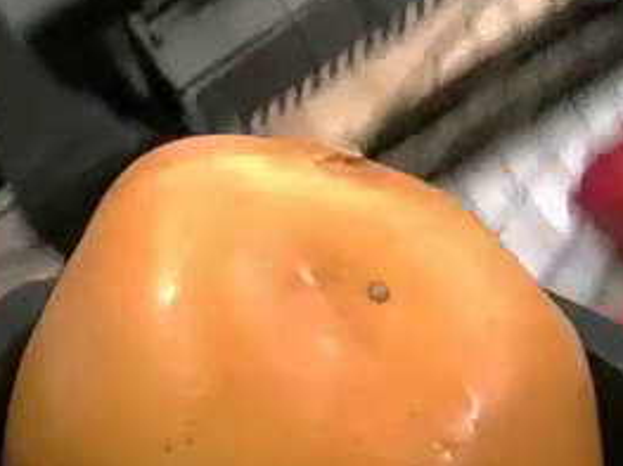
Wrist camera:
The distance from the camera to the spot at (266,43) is 2.439 m.
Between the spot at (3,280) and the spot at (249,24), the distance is 2.106 m.
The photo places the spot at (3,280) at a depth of 0.665 m.
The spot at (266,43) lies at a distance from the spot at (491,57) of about 1.973 m.
